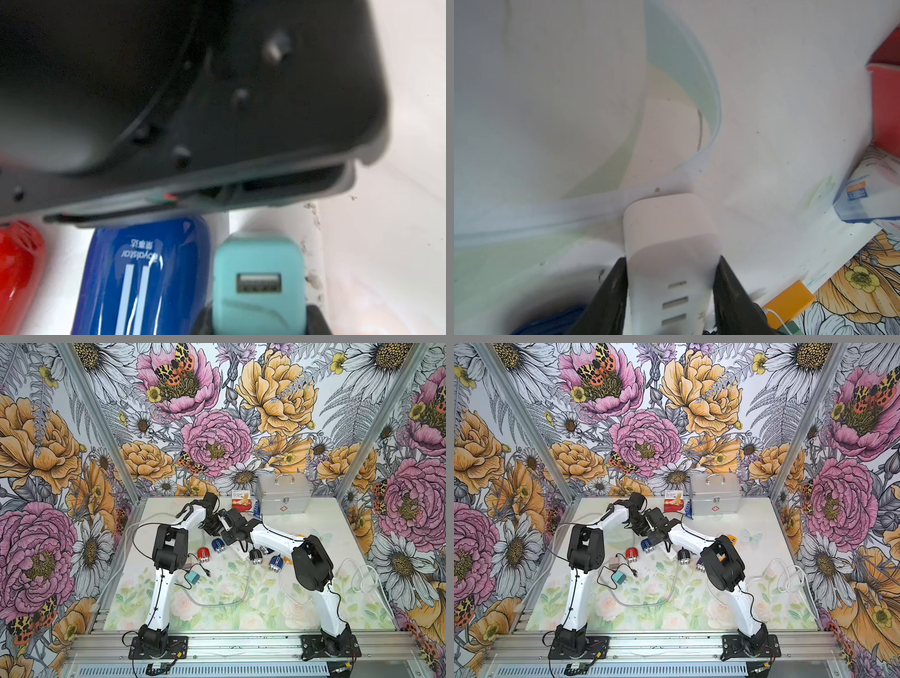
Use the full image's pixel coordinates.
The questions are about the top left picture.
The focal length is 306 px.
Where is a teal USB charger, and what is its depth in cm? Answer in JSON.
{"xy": [257, 285], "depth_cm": 7.5}
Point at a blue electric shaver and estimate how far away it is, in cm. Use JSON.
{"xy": [139, 285], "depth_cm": 12.6}
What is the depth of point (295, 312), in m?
0.074
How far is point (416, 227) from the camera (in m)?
0.166
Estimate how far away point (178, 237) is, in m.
0.135
